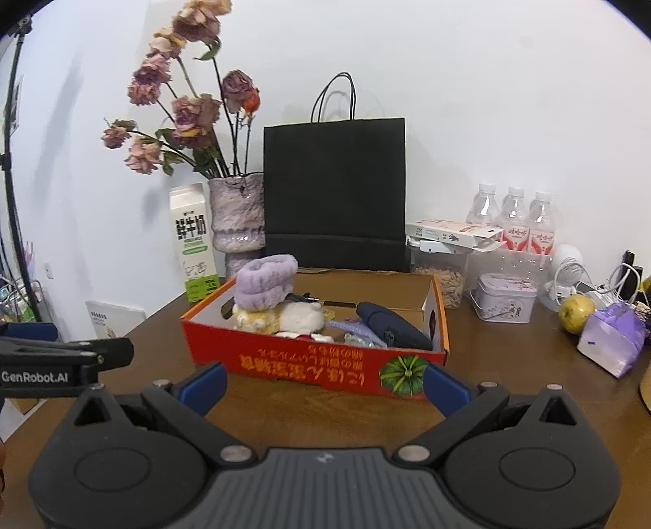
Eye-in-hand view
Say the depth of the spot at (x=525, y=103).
Around 40.3 cm.
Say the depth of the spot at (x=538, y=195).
Around 44.8 cm.
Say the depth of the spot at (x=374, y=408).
Around 31.0 cm.
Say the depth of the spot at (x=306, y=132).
Around 45.4 cm.
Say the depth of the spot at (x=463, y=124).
Around 46.3 cm.
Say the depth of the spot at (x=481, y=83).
Around 41.4 cm.
